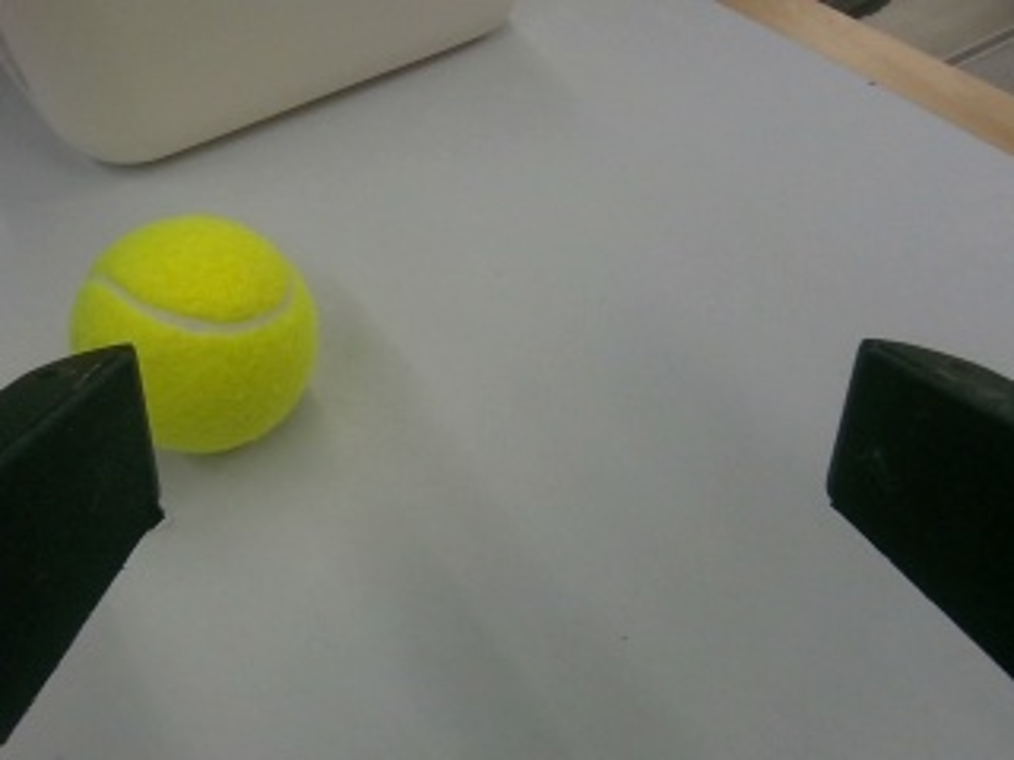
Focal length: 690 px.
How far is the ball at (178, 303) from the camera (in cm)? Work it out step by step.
Physical size ≈ 6.3 cm
Edge pixels: (123, 239), (281, 421)
Size in the image = sqrt((281 - 123)^2 + (421 - 239)^2) = 241 px
Depth = focal length * physical size / size in the image = 690 * 6.3 / 241 = 18.0 cm
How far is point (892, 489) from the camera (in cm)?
8.1
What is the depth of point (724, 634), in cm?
18.5
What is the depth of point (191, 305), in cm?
17.0
